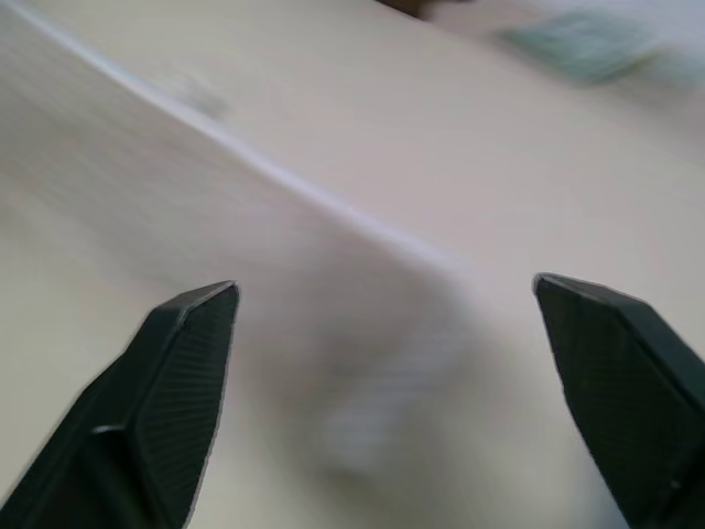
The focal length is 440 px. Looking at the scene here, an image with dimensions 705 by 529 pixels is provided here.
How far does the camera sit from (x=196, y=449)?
73mm

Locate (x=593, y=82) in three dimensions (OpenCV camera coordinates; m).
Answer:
(0.250, -0.184, 0.436)

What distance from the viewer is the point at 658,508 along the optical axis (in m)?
0.063

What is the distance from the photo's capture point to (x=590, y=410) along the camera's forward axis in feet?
0.257

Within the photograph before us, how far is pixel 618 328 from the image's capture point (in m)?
0.070

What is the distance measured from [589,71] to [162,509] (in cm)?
54.0

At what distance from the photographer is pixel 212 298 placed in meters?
0.085

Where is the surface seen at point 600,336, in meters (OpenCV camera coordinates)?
(0.044, 0.013, 0.075)

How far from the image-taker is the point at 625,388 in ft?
0.225

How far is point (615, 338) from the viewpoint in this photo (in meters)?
0.071

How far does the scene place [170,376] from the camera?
6.4cm

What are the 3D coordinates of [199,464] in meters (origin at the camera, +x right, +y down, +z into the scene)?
(-0.026, 0.035, 0.075)

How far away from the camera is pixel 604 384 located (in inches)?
2.90

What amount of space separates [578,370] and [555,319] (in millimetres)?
13
